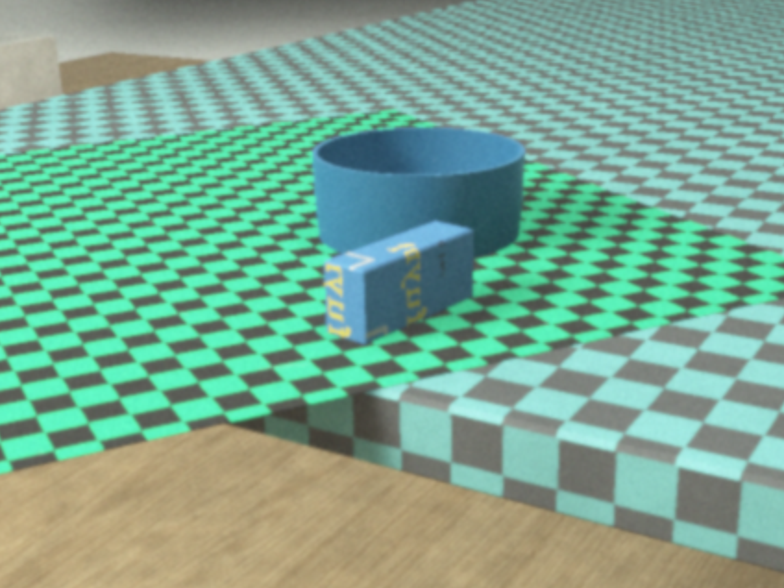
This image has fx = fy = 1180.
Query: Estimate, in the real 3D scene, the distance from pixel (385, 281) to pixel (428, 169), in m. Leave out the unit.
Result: 0.18
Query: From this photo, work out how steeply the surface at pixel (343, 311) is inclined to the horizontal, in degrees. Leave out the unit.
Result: 90
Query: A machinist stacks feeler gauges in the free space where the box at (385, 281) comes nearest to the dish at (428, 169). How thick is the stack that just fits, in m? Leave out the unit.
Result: 0.03
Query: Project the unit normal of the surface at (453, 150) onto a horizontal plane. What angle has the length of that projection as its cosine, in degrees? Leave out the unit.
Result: 1
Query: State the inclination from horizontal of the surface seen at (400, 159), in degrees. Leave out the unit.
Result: 88
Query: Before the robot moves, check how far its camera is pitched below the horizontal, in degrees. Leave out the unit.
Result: 20
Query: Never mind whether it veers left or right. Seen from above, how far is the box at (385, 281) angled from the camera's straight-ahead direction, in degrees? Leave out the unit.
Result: 41
